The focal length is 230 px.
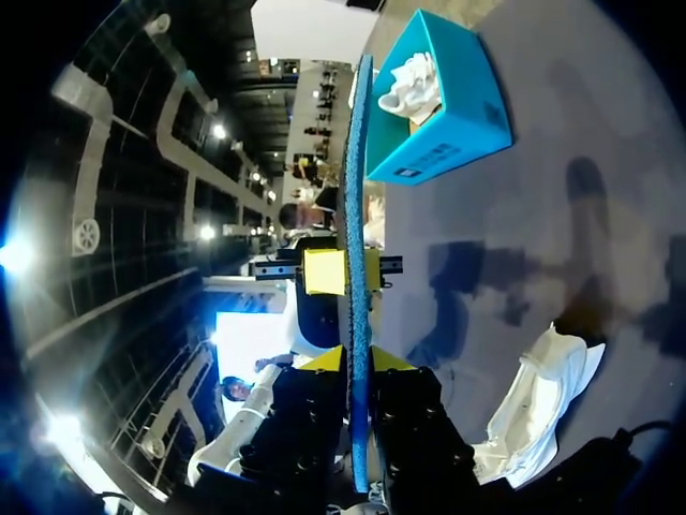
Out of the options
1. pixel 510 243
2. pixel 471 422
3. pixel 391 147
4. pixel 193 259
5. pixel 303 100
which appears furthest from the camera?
pixel 303 100

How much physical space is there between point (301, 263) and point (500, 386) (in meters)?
0.37

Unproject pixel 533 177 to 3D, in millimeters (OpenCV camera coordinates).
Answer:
(254, -125, 235)

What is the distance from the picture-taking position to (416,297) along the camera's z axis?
605 mm

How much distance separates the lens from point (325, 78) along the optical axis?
540.9 centimetres

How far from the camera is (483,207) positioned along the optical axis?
34.8 cm

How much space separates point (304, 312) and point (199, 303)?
23.046 feet

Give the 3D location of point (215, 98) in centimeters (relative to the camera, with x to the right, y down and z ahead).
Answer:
(-446.7, -521.3, 458.1)

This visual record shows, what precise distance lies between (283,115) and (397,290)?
8.11 m

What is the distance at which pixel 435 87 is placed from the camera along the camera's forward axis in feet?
1.15

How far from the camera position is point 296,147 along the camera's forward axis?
268.31 inches

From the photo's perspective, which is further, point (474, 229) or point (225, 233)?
point (225, 233)

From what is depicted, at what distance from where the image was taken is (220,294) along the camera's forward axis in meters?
5.91

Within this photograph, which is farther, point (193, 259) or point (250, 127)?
point (250, 127)

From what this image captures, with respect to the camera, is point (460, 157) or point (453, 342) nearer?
point (460, 157)

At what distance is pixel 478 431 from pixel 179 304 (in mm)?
6592

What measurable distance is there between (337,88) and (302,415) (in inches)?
327.61

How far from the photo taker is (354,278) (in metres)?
0.09

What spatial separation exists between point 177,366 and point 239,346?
494.5cm

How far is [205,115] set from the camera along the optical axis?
4.41 m

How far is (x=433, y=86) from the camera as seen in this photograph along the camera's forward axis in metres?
0.35

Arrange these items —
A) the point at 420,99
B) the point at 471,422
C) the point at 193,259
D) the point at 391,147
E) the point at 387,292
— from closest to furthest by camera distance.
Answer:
the point at 471,422 → the point at 420,99 → the point at 391,147 → the point at 387,292 → the point at 193,259

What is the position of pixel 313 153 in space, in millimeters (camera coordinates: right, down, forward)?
(-1496, -3702, 6878)
